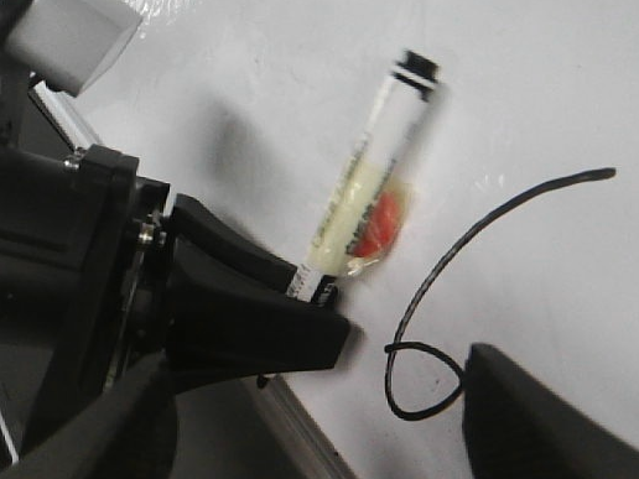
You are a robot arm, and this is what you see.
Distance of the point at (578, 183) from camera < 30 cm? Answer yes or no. Yes
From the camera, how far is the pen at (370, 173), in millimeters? 204 mm
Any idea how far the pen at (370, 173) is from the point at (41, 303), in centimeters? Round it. 11 cm
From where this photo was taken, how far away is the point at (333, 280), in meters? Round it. 0.22 m
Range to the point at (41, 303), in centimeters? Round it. 18 cm
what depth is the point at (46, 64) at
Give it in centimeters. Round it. 17 cm
